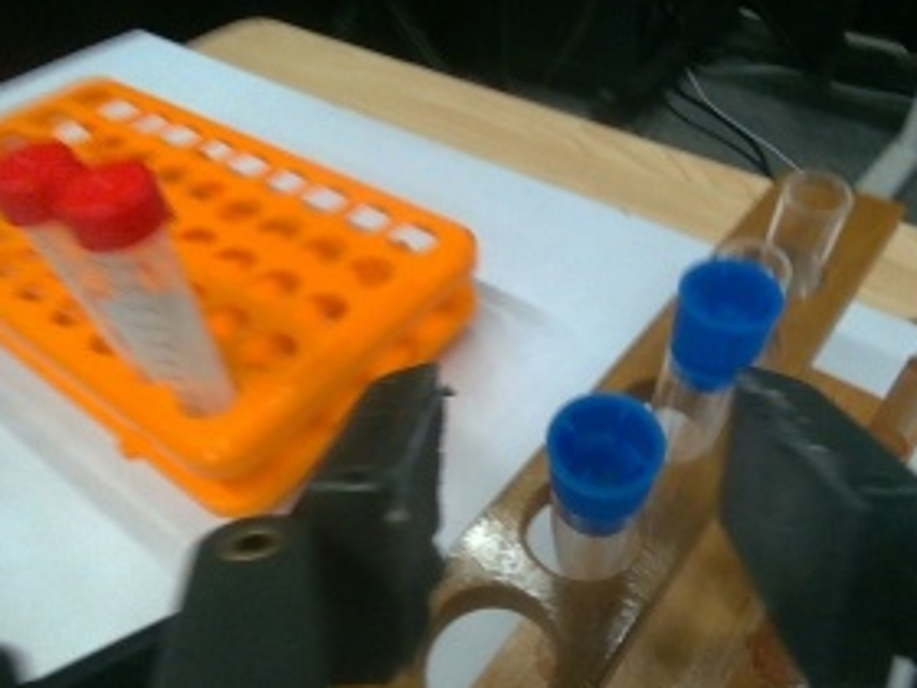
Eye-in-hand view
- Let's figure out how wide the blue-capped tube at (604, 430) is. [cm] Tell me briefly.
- In reality, the blue-capped tube at (604, 430) is 1.3 centimeters wide.
